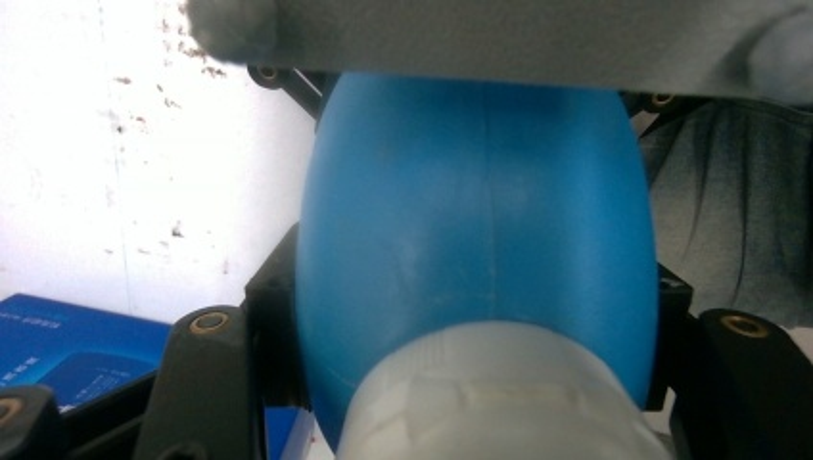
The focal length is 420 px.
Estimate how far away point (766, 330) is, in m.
0.071
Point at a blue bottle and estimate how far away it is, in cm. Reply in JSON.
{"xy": [476, 207], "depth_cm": 6.3}
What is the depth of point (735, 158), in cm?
37.8
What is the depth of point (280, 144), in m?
0.266
